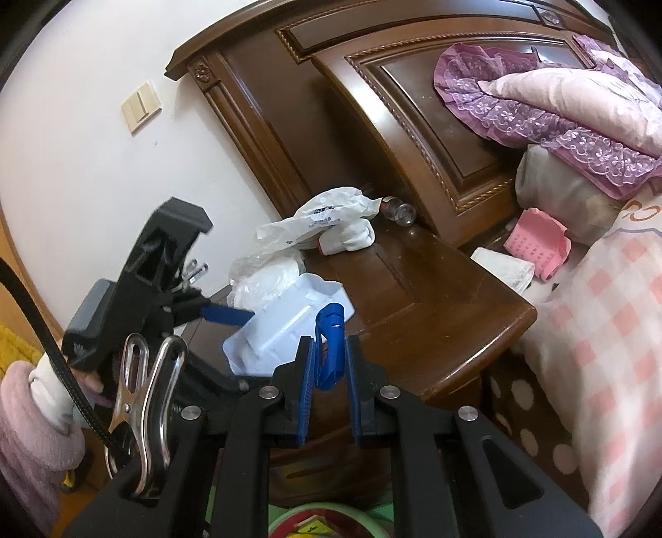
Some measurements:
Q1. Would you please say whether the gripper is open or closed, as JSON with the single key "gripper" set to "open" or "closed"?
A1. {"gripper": "closed"}

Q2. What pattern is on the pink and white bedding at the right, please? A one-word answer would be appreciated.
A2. Checked

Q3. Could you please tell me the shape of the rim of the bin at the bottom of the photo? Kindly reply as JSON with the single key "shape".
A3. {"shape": "round"}

Q4. What's the distance from my viewpoint to the dark wooden headboard at (414, 103)?
A4. Maybe 10.6 in.

